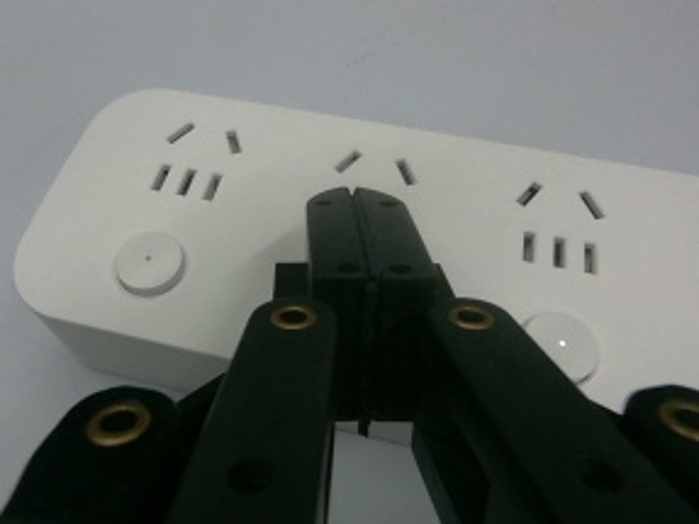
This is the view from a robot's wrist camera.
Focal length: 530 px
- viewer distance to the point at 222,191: 119 millimeters.
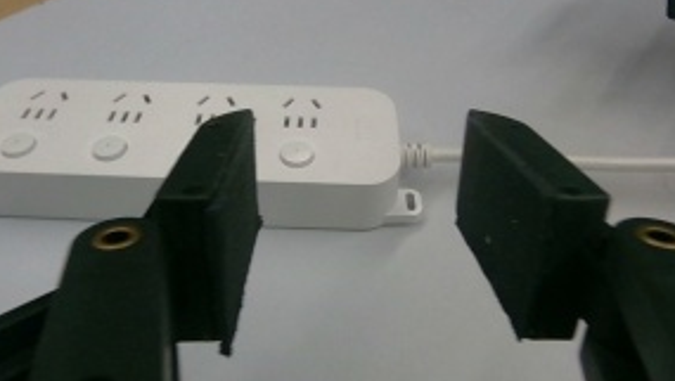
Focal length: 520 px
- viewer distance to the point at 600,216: 79 millimeters.
